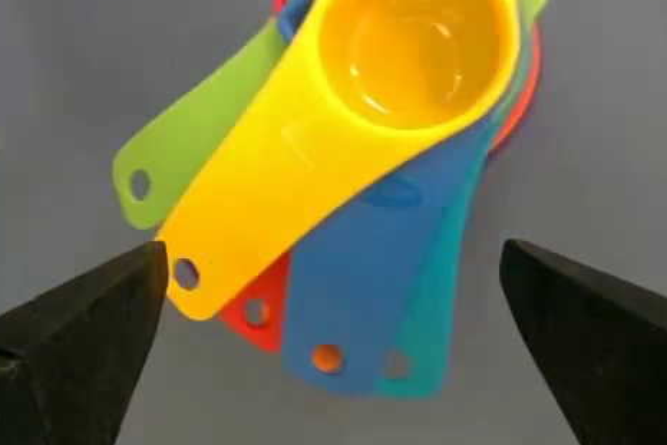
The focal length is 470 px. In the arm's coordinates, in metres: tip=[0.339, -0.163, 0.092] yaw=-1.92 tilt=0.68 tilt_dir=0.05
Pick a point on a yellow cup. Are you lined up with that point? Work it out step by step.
Yellow cup: pixel (412, 32)
Where the gripper would land if lowered vertically: (363, 280)
Gap right in the picture ~ 0.018 m
Gap up in the picture ~ 0.067 m
Picture right, in the arm's axes = (cos(yaw), sin(yaw)) = (cos(-1.92), sin(-1.92)) = (-0.342, -0.940)
Picture up, in the arm's axes = (-sin(yaw), cos(yaw)) = (0.940, -0.342)
Move = gap right * picture right + gap up * picture up = 0.018 * (-0.342, -0.940) + 0.067 * (0.940, -0.342) = (0.057, -0.040) m
New position = tip + move = (0.339, -0.163) + (0.057, -0.040) = (0.396, -0.203) m
Distance to move = sqrt(0.057**2 + (-0.040)**2) = 0.070 m
Lined up (within 0.02 m)? 0.070 >= 0.02, so no
